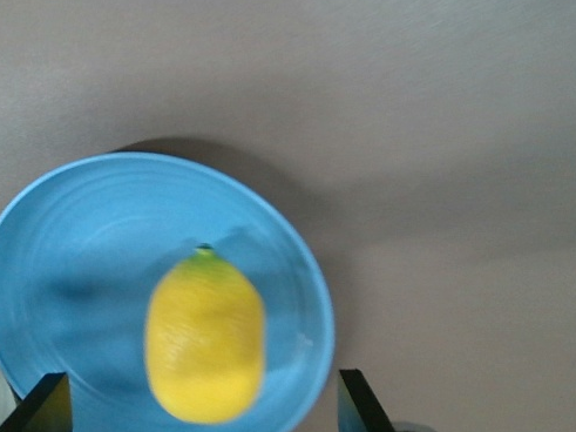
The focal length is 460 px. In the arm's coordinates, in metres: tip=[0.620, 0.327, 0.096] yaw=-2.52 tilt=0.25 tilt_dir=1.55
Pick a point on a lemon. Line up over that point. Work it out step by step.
Lemon: pixel (204, 357)
Spot straight below the gripper: (228, 301)
Offset right in the image ≈ -0.008 m
Offset up in the image ≈ -0.020 m
Image right, in the arm's axes = (cos(yaw), sin(yaw)) = (cos(-2.52), sin(-2.52)) = (-0.813, -0.582)
Image up, in the arm's axes = (-sin(yaw), cos(yaw)) = (0.582, -0.813)
Move = offset right * image right + offset up * image up = -0.008 * (-0.813, -0.582) + (-0.020) * (0.582, -0.813) = (-0.005, 0.021) m
Goal = tip + move = (0.620, 0.327) + (-0.005, 0.021) = (0.615, 0.348) m
Distance to move = sqrt((-0.005)^2 + 0.021^2) = 0.022 m
Already lined up (within 0.02 m)? 0.022 >= 0.02, so no
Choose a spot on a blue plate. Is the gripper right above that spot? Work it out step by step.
Blue plate: pixel (76, 254)
Spot straight below the gripper: (228, 301)
Offset right in the image ≈ -0.099 m
Offset up in the image ≈ 0.001 m
Image right, in the arm's axes = (cos(yaw), sin(yaw)) = (cos(-2.52), sin(-2.52)) = (-0.813, -0.582)
Image up, in the arm's axes = (-sin(yaw), cos(yaw)) = (0.582, -0.813)
Move = offset right * image right + offset up * image up = -0.099 * (-0.813, -0.582) + 0.001 * (0.582, -0.813) = (0.081, 0.057) m
Goal = tip + move = (0.620, 0.327) + (0.081, 0.057) = (0.701, 0.384) m
Distance to move = sqrt(0.081^2 + 0.057^2) = 0.099 m
Lined up (within 0.02 m)? 0.099 >= 0.02, so no
